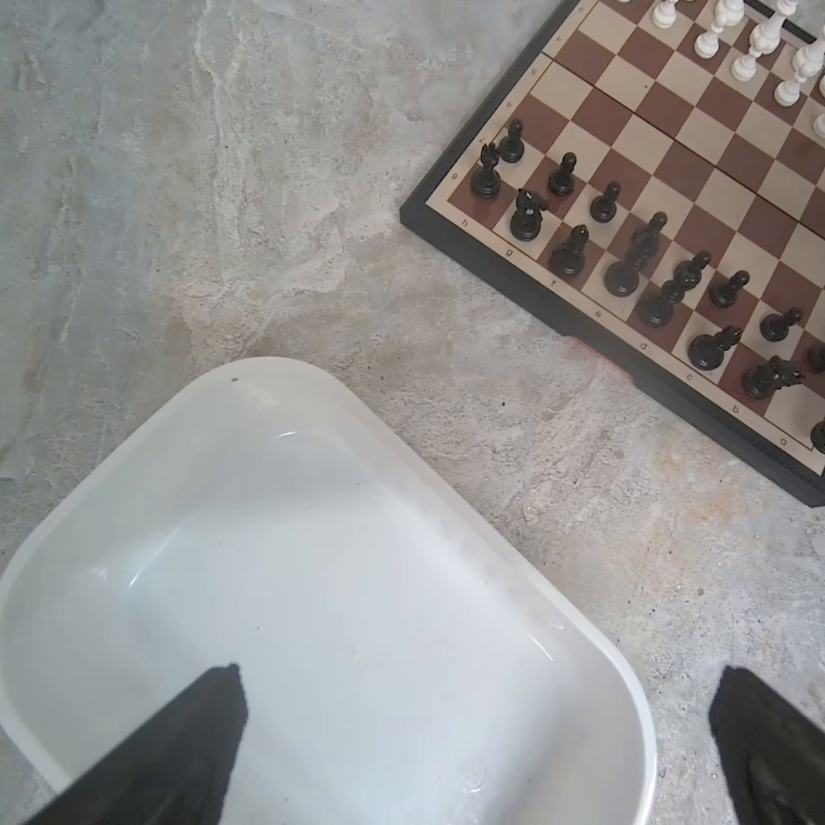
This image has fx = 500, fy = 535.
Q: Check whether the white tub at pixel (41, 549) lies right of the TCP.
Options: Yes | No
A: No
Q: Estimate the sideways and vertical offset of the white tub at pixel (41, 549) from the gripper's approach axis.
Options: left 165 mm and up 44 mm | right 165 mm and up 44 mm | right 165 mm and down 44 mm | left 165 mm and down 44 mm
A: left 165 mm and down 44 mm
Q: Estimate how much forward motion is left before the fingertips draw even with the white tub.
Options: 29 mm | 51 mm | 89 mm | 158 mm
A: 89 mm
